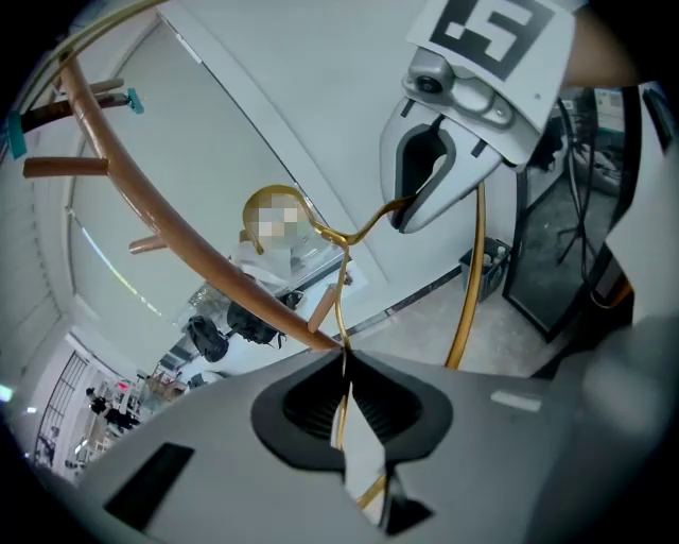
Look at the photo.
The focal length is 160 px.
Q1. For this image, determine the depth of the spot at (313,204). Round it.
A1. 60 centimetres

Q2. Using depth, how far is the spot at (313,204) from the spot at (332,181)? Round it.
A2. 12 centimetres

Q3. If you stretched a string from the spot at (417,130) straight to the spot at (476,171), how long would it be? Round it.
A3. 5 centimetres

